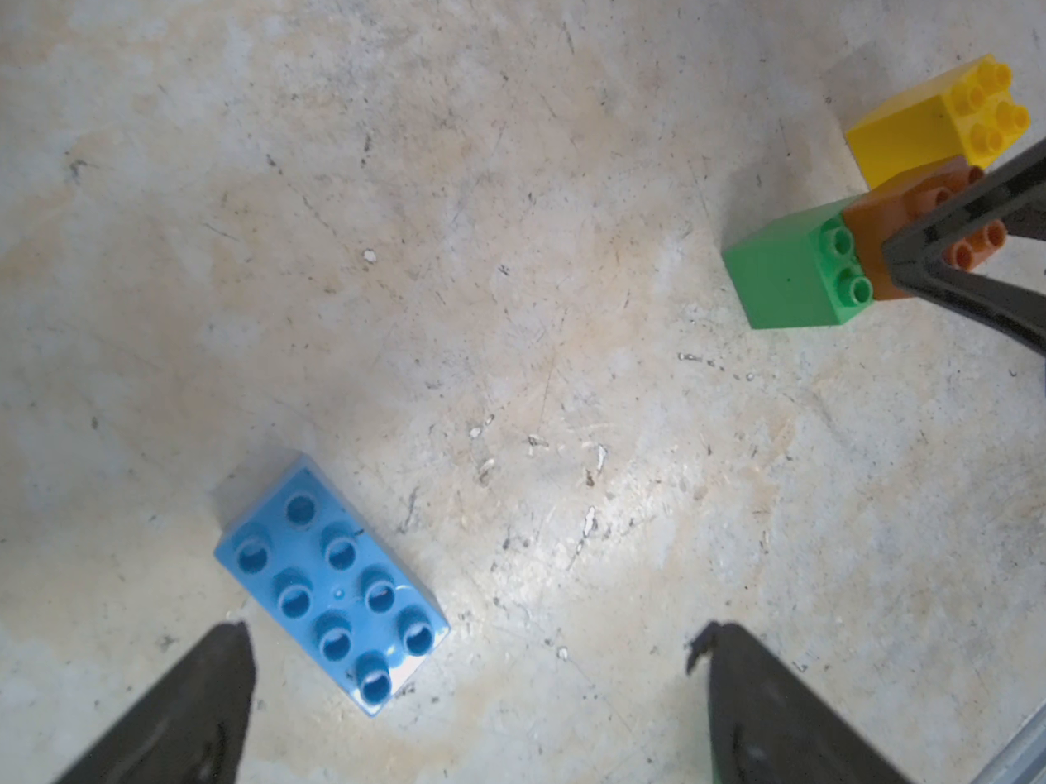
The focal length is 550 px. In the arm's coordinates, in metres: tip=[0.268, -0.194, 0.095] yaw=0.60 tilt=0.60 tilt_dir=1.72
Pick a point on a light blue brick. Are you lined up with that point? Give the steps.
Light blue brick: pixel (331, 590)
Going straight down, the gripper lands at: (383, 511)
Error right in the picture ~ -0.017 m
Error up in the picture ~ -0.015 m
Picture right, in the arm's axes = (cos(yaw), sin(yaw)) = (cos(0.60), sin(0.60)) = (0.825, 0.565)
Picture up, in the arm's axes = (-sin(yaw), cos(yaw)) = (-0.565, 0.825)
Move = error right * picture right + error up * picture up = -0.017 * (0.825, 0.565) + (-0.015) * (-0.565, 0.825) = (-0.006, -0.022) m
Target = tip + move = (0.268, -0.194) + (-0.006, -0.022) = (0.262, -0.216) m
Distance to move = sqrt((-0.006)**2 + (-0.022)**2) = 0.023 m
Lined up (within 0.02 m)? 0.023 >= 0.02, so no
